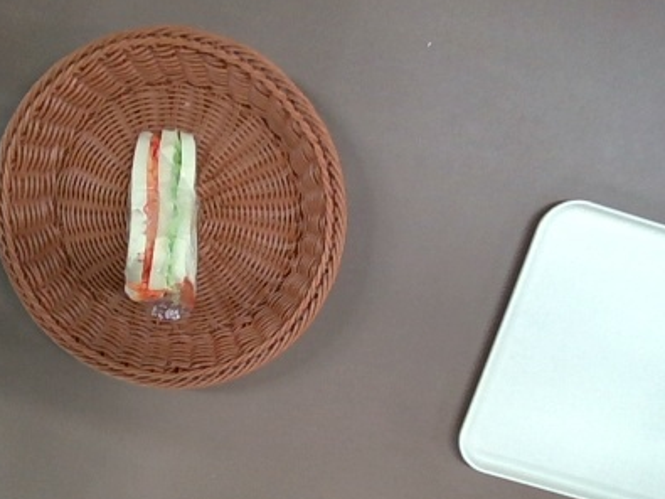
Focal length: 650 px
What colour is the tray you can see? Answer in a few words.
White

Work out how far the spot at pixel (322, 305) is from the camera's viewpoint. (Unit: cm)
60.3 cm

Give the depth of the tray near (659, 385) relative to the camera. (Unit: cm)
61.6 cm

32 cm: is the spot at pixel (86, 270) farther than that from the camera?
Yes

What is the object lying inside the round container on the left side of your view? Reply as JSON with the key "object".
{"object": "sandwich"}

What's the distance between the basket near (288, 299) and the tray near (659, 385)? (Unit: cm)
35.6 cm

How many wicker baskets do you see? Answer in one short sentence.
There is one wicker basket.

